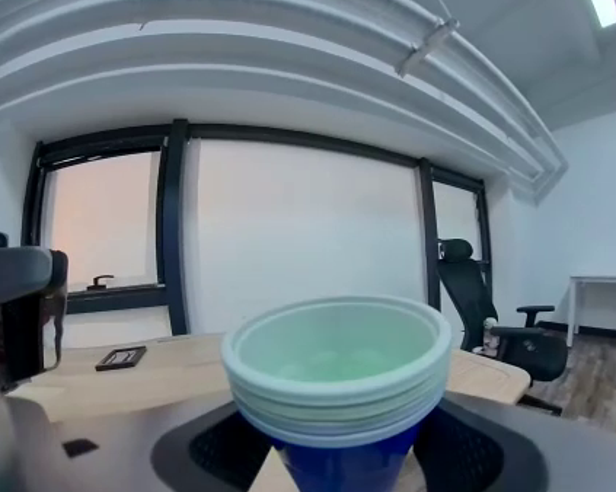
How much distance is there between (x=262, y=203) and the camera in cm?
123.8

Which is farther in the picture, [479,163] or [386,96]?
[479,163]

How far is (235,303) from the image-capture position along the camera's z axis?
3.702 ft

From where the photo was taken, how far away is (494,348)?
89.0cm

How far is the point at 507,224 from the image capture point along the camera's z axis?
1.610m

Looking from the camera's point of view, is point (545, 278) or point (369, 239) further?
point (545, 278)

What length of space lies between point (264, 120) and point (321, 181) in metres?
0.479

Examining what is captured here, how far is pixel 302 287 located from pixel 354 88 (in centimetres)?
118.1

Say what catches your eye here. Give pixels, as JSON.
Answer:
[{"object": "cups", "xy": [338, 371]}]

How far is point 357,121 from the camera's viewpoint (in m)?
1.184

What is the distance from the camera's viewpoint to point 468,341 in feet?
3.024

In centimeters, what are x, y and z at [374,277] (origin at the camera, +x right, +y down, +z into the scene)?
(44.6, 20.5, 141.1)

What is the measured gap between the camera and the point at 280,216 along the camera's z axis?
4.134 feet

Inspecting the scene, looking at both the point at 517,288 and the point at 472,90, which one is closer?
the point at 472,90

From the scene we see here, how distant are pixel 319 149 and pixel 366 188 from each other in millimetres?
401

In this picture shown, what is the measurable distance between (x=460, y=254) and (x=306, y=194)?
1.032 m

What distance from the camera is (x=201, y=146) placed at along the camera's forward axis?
1166 mm

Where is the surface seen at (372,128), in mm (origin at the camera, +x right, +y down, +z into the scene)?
(369, -726, 1254)
